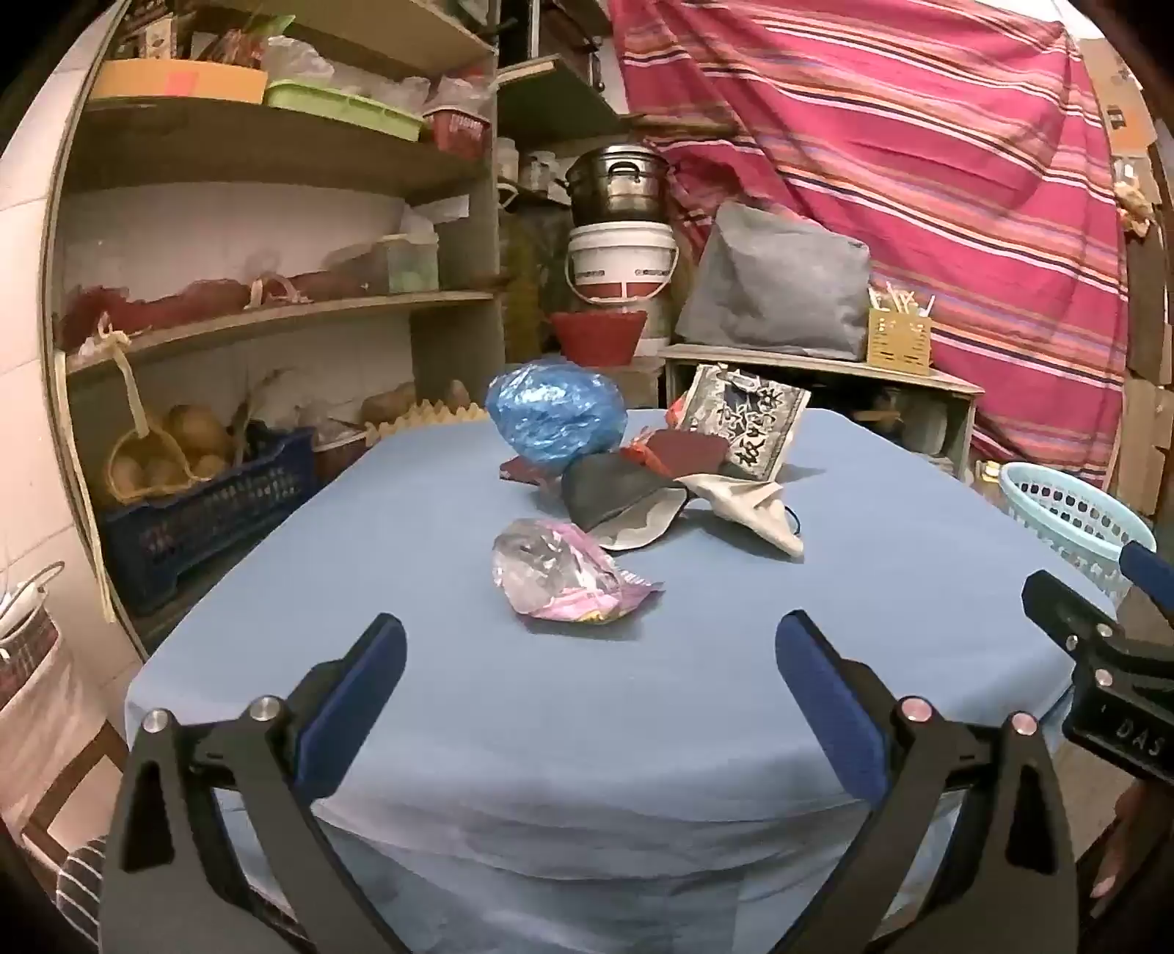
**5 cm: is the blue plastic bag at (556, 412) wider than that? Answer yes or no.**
yes

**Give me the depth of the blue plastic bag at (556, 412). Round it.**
approx. 34 cm

